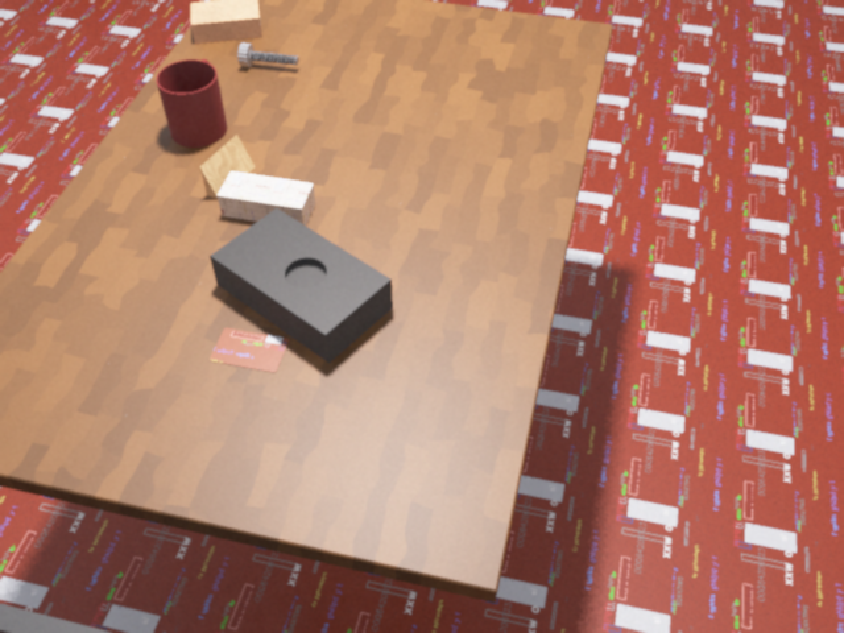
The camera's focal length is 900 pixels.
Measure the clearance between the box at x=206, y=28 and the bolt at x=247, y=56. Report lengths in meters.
about 0.060m

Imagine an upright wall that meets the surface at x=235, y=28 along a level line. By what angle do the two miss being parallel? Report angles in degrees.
about 0°

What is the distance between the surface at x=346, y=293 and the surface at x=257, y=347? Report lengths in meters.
about 0.130m

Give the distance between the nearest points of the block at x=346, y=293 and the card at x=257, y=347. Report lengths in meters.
about 0.005m

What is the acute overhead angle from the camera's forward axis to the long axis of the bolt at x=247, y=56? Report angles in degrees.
about 79°

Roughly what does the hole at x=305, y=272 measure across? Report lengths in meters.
about 0.053m

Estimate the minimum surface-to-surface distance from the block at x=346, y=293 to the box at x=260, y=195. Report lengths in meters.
about 0.021m

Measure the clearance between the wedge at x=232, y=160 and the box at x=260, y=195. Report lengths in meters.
about 0.008m

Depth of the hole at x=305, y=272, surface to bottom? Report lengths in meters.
about 0.012m

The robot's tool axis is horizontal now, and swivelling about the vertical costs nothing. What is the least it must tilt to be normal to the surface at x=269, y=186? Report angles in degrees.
about 90°

